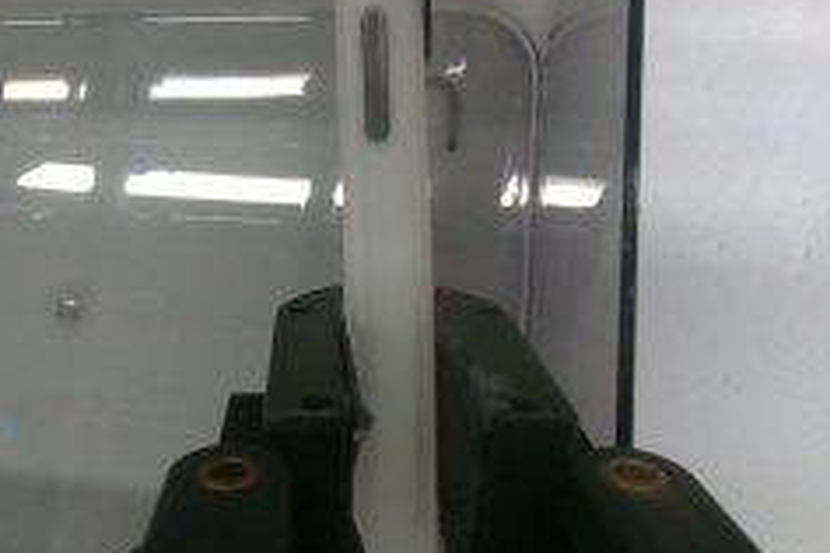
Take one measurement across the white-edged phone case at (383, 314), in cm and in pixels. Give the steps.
True size ≈ 1.0 cm
Edge pixels: (344, 315), (431, 314)
Size in pixels = sqrt((431 - 344)^2 + (315 - 314)^2) = 87 px
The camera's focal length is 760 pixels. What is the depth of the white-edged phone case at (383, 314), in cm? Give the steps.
Distance = focal length * true size / size in pixels = 760 * 1.0 / 87 = 8.7 cm
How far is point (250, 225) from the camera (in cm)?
19.0
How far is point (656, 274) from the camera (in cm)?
17.0
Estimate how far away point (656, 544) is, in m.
0.060
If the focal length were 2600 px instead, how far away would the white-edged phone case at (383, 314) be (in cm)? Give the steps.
Distance = focal length * true size / size in pixels = 2600 * 1.0 / 87 = 29.9 cm
